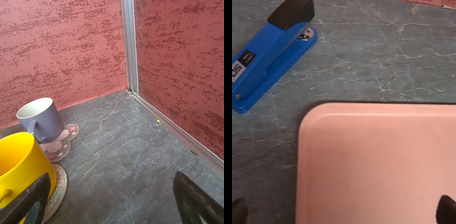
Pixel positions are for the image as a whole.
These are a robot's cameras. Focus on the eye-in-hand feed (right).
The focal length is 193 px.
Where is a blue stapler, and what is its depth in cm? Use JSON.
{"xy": [265, 61], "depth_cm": 20.5}
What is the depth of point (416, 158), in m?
0.207
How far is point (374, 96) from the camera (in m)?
0.246
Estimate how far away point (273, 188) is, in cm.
17.2
